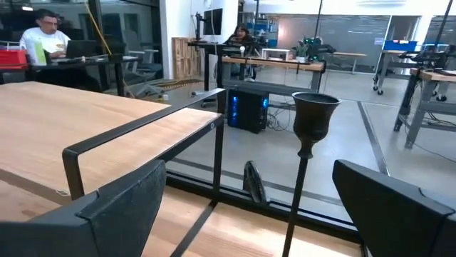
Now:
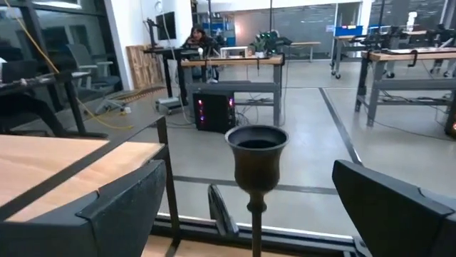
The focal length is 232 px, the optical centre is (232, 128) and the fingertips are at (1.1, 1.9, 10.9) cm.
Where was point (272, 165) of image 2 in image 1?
[326, 116]
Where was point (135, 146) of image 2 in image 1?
[195, 112]
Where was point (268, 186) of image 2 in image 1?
[317, 136]
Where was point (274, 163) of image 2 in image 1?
[327, 115]
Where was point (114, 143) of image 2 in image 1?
[175, 107]
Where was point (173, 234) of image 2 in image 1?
[213, 195]
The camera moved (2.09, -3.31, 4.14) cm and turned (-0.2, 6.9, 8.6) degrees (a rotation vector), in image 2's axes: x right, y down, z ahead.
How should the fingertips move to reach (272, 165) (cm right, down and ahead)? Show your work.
In image 1: (326, 116)
Lens distortion: small
With the camera's turn undone = (326, 116) rotated by (0.2, -6.9, -8.6) degrees = (292, 104)
Parallax in y = 104 - 165 = -61 px
Pixels from centre = 104 - 128 = -24 px
Depth = (focal length * move down - pixels from centre * move ahead) / parallax = (232 * (-3.31) - (-24) * 4.14) / (-61) = (-767.92 - (-99.36)) / (-61) = -668.56 / (-61) = 11.0 cm
Right of the camera = (x - centre x) * depth / focal length = (272 - 232) * 11.0 / 232 = 1.9 cm
Down from the camera = (y - centre y) * depth / focal length = (165 - 128) * 11.0 / 232 = 1.8 cm
Offset = (right, down, depth) - fingertips = (1.9, 1.8, 11.0) - (1.1, 1.9, 10.9) = (0.8, -0.1, 0.1) cm
Between the fingers? yes
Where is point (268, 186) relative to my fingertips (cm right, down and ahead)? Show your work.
In image 1: (317, 136)
Lens distortion: small
With the camera's turn undone = (317, 136) rotated by (0.2, -6.9, -8.6) degrees = (287, 125)
Parallax in y = 125 - 186 = -61 px
Pixels from centre = 125 - 128 = -3 px
Depth = (focal length * move down - pixels from centre * move ahead) / parallax = (232 * (-3.31) - (-3) * 4.14) / (-61) = (-767.92 - (-12.42)) / (-61) = -755.5 / (-61) = 12.4 cm
Right of the camera = (x - centre x) * depth / focal length = (268 - 232) * 12.4 / 232 = 1.9 cm
Down from the camera = (y - centre y) * depth / focal length = (186 - 128) * 12.4 / 232 = 3.1 cm
Offset = (right, down, depth) - fingertips = (1.9, 3.1, 12.4) - (1.1, 1.9, 10.9) = (0.8, 1.2, 1.5) cm
Between the fingers? maybe
